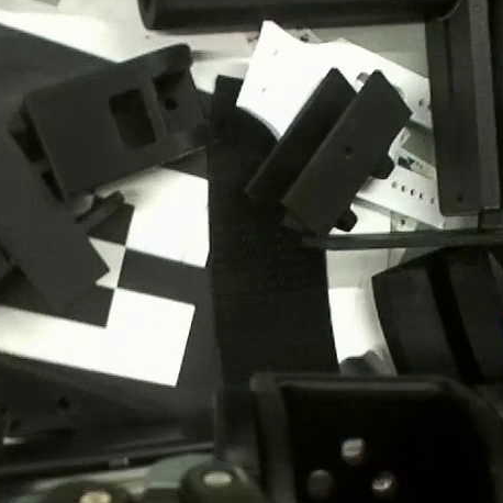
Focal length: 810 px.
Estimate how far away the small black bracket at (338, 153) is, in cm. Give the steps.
Real span ≈ 4.7 cm
Edge pixels: (293, 121), (370, 176)
Apparent span = sqrt((370 - 293)^2 + (176 - 121)^2) = 95 px
Depth = focal length * real span / apparent span = 810 * 4.7 / 95 = 40.1 cm
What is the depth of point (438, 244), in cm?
40.1
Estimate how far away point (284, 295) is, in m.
0.423
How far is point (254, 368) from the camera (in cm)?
42.4
